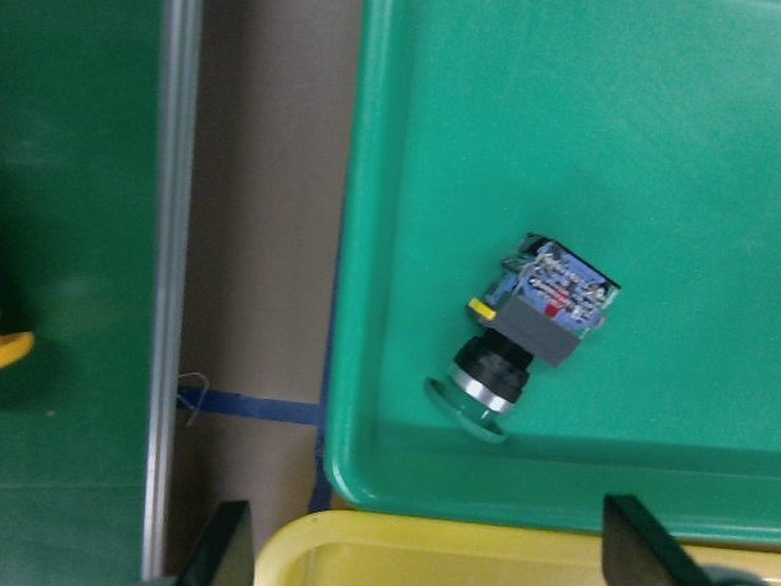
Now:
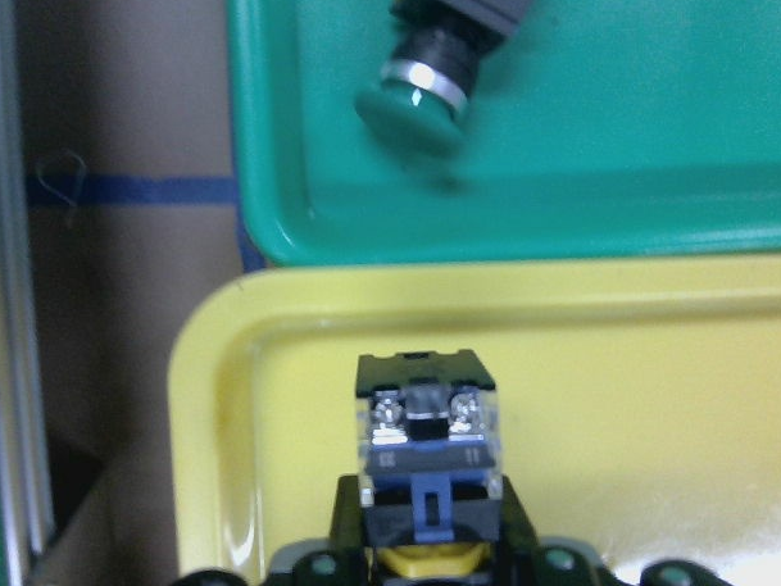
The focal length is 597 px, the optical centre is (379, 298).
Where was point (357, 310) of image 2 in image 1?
[398, 547]
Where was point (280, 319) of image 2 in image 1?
[339, 545]
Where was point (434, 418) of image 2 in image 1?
out of view
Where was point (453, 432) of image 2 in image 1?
out of view
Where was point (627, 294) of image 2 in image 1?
hidden
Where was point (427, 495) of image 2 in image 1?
out of view
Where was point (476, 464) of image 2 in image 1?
out of view
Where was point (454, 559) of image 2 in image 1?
out of view
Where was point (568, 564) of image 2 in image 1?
on the gripper
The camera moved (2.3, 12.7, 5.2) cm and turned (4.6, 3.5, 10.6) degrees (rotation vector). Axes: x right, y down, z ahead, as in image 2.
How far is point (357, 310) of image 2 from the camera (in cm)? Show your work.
Match in image 1: (398, 547)
Lens distortion: small
With the camera's turn undone = (398, 547) rotated by (-4.6, -3.5, -10.6) degrees = (413, 600)
Parallax in y = 600 - 310 = 290 px
Pixels from centre = 600 - 298 = 302 px
Depth = (focal length * move down - pixels from centre * move ahead) / parallax = (597 * 12.7 - 302 * 5.2) / 290 = (7581.9 - 1570.4) / 290 = 6011.5 / 290 = 20.7 cm
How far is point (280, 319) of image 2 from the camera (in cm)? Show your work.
Match in image 1: (339, 545)
Lens distortion: small
With the camera's turn undone = (339, 545) rotated by (-4.6, -3.5, -10.6) degrees = (353, 611)
Parallax in y = 611 - 319 = 292 px
Pixels from centre = 611 - 298 = 313 px
Depth = (focal length * move down - pixels from centre * move ahead) / parallax = (597 * 12.7 - 313 * 5.2) / 292 = (7581.9 - 1627.6) / 292 = 5954.3 / 292 = 20.4 cm
